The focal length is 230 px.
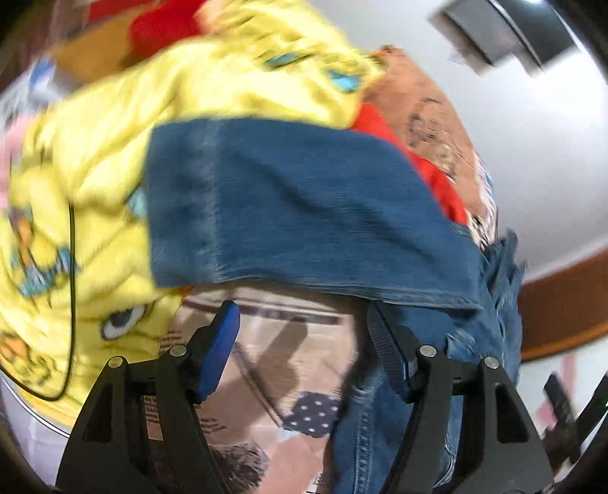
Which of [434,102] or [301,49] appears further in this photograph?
[434,102]

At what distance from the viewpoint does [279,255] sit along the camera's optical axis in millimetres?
135

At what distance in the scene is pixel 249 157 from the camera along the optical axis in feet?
0.416

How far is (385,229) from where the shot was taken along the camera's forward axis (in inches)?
5.74

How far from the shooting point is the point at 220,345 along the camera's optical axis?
0.270 feet

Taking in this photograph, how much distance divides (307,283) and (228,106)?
0.425 ft

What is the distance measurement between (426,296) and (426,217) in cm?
5.9

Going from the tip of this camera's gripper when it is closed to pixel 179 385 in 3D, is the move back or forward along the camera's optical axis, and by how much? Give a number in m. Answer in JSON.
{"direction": "back", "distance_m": 0.077}

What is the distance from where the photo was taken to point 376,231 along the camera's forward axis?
0.145 meters

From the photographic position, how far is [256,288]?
0.512ft

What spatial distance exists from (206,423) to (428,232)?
20.6 centimetres

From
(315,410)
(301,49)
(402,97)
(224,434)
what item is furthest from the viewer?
(402,97)

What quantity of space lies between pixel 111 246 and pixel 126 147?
0.061m

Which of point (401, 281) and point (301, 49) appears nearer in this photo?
point (401, 281)

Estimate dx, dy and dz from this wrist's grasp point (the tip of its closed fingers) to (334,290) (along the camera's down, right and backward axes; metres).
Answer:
(-0.007, 0.019, -0.011)

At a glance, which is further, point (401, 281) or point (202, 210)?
point (401, 281)

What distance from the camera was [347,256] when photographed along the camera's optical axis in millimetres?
143

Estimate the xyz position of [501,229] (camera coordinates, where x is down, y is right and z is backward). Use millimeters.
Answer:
(-118, 1564, -1364)

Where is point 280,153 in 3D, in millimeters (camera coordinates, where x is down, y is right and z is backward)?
(-55, -15, -133)

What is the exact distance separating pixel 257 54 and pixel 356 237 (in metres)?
0.202

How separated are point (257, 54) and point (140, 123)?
0.138m

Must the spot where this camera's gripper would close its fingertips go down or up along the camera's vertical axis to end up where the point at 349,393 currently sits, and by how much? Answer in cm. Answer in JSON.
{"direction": "down", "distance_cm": 7.9}

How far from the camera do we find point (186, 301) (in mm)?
141

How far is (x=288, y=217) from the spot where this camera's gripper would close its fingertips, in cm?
5.2

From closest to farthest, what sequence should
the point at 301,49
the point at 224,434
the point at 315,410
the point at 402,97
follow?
the point at 224,434
the point at 315,410
the point at 301,49
the point at 402,97

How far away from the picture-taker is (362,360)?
0.536 feet

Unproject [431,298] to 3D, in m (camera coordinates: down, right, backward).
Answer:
(0.039, 0.091, -0.148)
